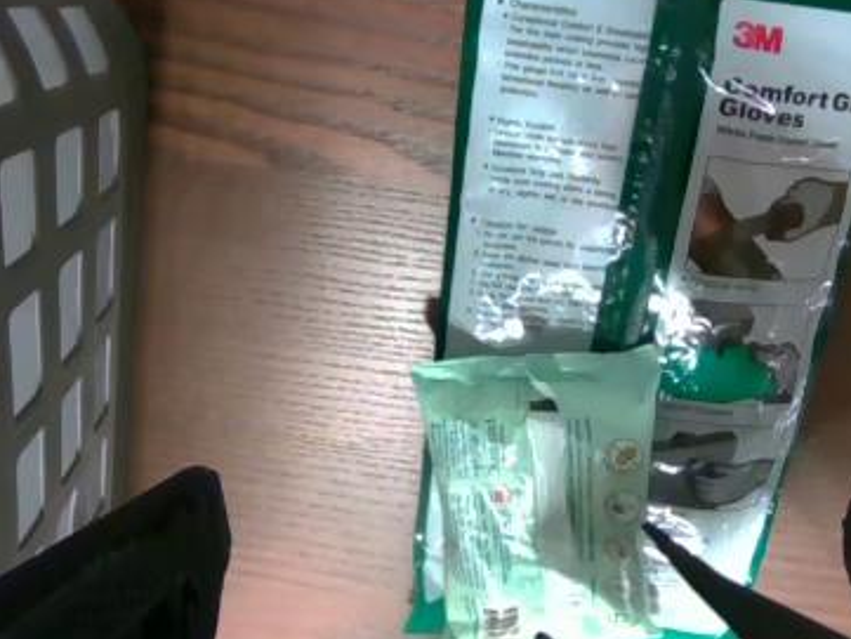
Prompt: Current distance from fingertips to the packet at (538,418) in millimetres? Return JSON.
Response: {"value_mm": 163}

